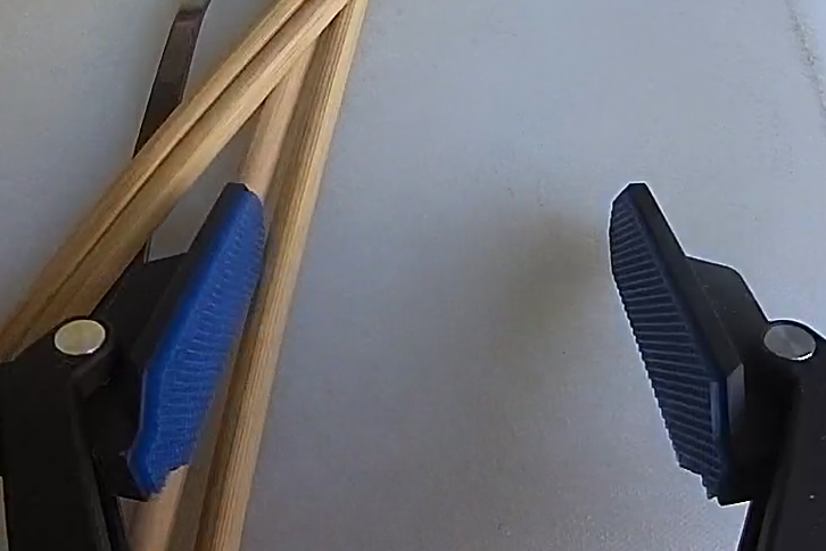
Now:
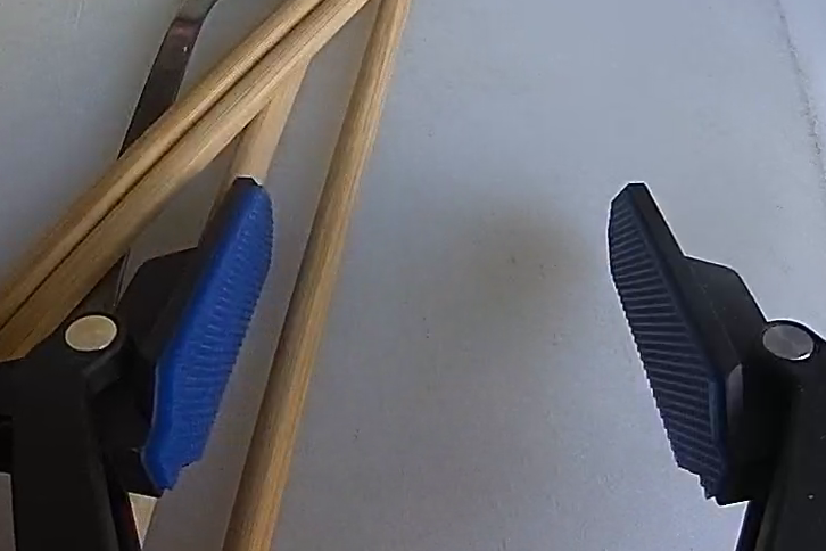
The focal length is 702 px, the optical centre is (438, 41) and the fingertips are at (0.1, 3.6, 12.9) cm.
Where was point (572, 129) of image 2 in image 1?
[572, 72]
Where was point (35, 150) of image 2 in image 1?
[60, 155]
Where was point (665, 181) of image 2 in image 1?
[663, 110]
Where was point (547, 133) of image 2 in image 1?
[549, 79]
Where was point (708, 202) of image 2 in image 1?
[706, 125]
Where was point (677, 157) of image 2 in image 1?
[673, 86]
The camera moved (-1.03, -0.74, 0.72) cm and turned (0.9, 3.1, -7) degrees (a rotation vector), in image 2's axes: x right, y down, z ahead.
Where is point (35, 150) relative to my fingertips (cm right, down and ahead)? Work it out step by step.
Match in image 1: (60, 155)
Lens distortion: too large to triangulate
Depth by eye ~ 13.2 cm
Right of the camera ~ -8.7 cm
Down from the camera ~ 2.3 cm
From the fingertips = (right, down, depth) - fingertips = (-8.7, 2.3, 13.2) - (0.1, 3.6, 12.9) = (-8.8, -1.3, 0.3) cm
If I closed now, would that point be between the fingertips? no
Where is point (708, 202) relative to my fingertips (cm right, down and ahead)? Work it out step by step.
Match in image 1: (706, 125)
Lens distortion: too large to triangulate
Depth by eye ~ 13.6 cm
Right of the camera ~ 5.6 cm
Down from the camera ~ 3.3 cm
From the fingertips = (right, down, depth) - fingertips = (5.6, 3.3, 13.6) - (0.1, 3.6, 12.9) = (5.5, -0.3, 0.7) cm
If I closed now, would that point be between the fingertips? no
